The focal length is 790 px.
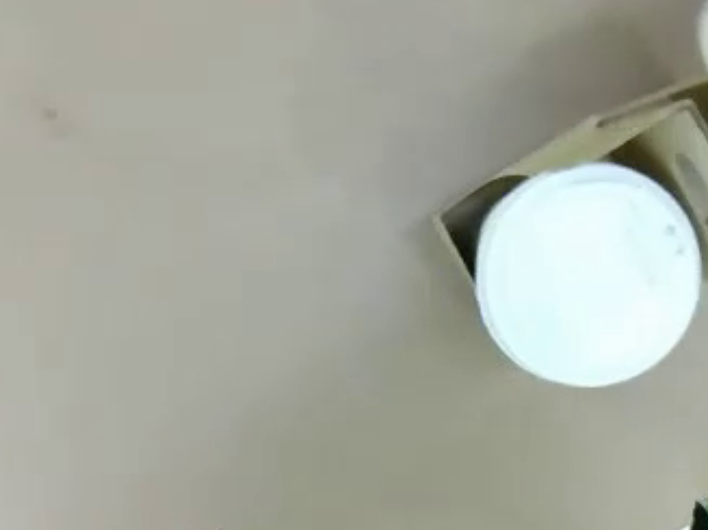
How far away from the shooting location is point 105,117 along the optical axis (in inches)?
19.03

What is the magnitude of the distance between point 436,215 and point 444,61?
3.74 inches

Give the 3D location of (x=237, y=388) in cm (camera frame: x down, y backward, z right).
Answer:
(7.6, -48.4, -7.4)

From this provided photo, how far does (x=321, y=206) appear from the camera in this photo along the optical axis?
47.6 centimetres

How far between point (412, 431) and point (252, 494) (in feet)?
0.365

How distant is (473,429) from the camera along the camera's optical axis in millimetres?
475

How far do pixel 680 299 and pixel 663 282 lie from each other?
0.010 m

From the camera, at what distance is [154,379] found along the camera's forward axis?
1.599 ft

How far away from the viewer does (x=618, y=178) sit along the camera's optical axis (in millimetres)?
291

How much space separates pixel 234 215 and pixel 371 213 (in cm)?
8.4

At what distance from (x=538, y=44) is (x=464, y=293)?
16.1 centimetres

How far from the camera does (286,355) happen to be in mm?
481

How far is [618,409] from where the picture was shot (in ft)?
1.538

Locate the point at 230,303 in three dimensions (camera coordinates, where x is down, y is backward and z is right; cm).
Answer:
(2.3, -48.2, -7.6)

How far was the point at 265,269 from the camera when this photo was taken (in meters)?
0.480

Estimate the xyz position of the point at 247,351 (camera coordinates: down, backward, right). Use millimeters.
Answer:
(53, -483, -66)

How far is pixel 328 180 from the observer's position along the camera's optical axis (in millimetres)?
475

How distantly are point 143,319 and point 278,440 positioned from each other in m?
0.115
